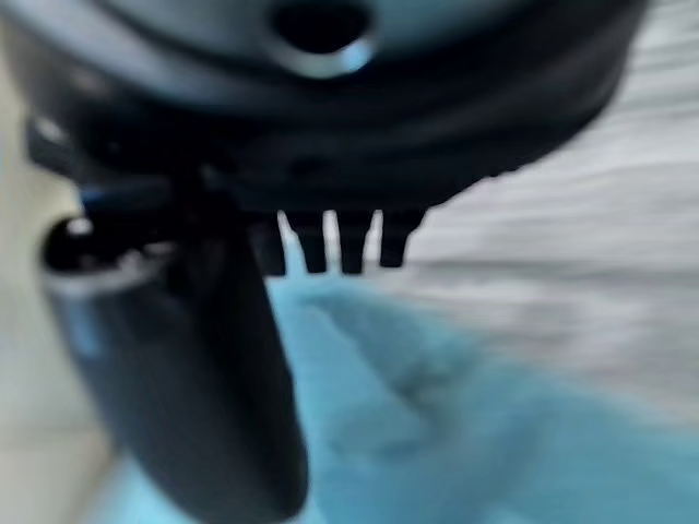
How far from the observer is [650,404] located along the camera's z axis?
183 millimetres

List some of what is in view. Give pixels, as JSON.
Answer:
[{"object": "blue cushion", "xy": [437, 415]}]

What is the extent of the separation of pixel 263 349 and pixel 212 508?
0.138 ft

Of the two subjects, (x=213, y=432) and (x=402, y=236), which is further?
(x=402, y=236)

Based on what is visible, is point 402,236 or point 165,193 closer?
point 165,193

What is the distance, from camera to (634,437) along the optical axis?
178 millimetres

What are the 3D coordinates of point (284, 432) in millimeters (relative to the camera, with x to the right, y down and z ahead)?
(-15, 37, 77)

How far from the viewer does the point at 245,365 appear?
6.3cm

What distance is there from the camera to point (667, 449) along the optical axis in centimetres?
16.9

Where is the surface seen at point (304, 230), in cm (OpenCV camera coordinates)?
(-1.7, -1.6, 12.6)

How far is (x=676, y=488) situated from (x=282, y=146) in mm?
240

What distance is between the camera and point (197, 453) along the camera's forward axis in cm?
6.6

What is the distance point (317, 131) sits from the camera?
4.9 centimetres

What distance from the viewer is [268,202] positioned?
0.067 metres

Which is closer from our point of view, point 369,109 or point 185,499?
point 369,109

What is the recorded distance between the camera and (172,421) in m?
0.061

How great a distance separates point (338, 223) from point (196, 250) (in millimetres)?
85

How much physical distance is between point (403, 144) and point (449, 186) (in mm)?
15
